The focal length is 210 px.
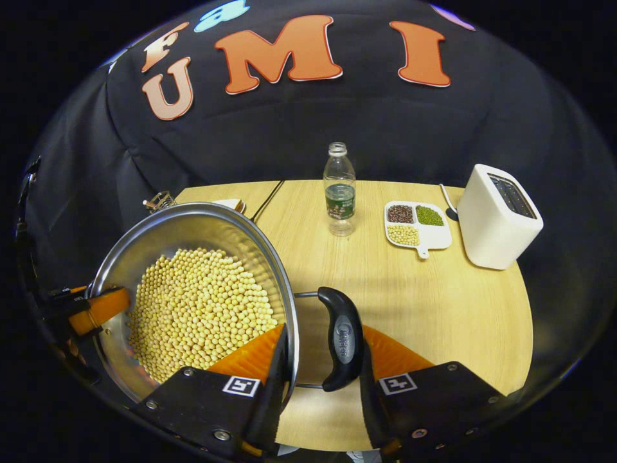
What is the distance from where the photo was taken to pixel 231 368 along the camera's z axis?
2.99 inches

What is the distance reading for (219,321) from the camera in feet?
0.56

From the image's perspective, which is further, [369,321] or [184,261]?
[369,321]

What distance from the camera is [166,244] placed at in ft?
0.68

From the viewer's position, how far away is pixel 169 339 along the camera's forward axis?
155mm

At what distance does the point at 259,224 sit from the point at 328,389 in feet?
1.69

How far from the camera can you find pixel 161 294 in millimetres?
190

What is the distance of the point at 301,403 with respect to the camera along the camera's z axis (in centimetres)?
22.9

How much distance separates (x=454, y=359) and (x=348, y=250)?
33.2 centimetres

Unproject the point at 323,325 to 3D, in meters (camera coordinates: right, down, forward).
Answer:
(0.025, 0.177, 0.320)

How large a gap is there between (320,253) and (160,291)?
32.7 cm

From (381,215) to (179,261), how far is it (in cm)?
46.2

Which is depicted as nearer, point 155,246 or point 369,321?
point 155,246

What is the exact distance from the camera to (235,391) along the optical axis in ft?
0.18

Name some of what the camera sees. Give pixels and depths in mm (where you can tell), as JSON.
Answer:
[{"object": "wooden table", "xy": [450, 308], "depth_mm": 298}, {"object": "white toaster", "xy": [496, 215]}, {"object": "water bottle", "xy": [339, 190]}, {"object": "pot", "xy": [116, 270]}]

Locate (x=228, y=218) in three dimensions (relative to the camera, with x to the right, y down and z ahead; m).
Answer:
(-0.069, -0.014, 0.174)

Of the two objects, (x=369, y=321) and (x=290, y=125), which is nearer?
(x=369, y=321)

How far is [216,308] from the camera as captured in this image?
0.585 ft
